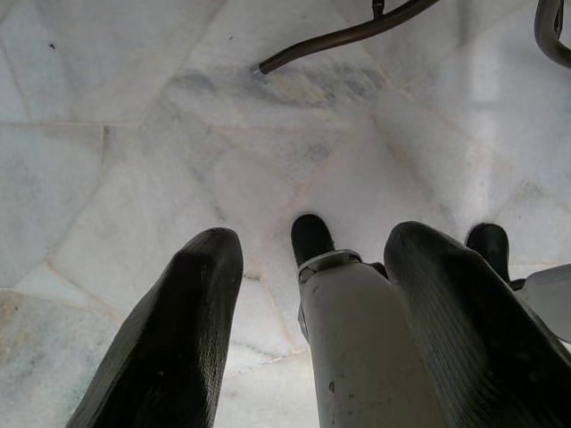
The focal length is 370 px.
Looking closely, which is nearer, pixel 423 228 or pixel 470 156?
pixel 423 228

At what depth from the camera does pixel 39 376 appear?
2.219 feet

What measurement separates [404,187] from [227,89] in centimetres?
36.7

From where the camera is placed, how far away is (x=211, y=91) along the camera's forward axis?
66.4 cm

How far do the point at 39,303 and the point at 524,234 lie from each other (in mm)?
899

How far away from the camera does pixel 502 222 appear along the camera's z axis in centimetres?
64.3

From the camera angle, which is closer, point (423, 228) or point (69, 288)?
point (423, 228)

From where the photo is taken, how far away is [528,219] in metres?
0.641

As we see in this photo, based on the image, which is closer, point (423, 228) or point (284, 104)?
point (423, 228)

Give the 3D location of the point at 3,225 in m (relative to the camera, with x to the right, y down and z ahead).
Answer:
(-0.545, 0.025, 0.685)

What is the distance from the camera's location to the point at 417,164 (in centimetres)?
65.0

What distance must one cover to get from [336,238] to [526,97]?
1.389 ft

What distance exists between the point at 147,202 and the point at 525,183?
684 millimetres

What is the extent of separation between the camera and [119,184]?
672 mm

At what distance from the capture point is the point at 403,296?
3.84 inches

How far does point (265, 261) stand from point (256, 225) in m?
0.068

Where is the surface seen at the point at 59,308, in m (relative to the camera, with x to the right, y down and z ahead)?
(-0.431, 0.180, 0.675)

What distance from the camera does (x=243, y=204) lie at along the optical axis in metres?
0.660

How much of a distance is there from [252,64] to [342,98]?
17.4 centimetres

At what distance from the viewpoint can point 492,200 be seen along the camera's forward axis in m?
0.644

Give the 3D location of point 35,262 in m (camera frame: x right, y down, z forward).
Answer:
(-0.480, 0.095, 0.680)
